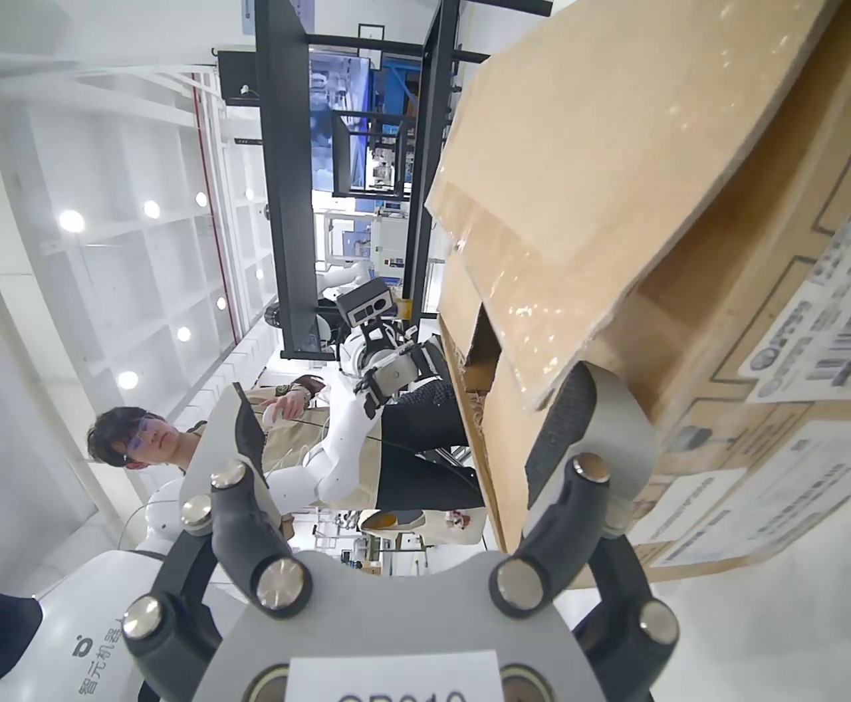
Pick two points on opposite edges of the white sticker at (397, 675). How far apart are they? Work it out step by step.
Actual size ≈ 3.2 cm
Edge pixels: (288, 675), (500, 675)
Size in the image = 500 − 288 = 212 px
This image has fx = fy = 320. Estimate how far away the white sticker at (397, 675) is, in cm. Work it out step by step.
Depth = focal length × actual size / size in the image = 320 × 3.2 / 212 = 4.8 cm
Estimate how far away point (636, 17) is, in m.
0.090
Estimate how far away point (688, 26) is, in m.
0.071
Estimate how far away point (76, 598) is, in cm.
31.8
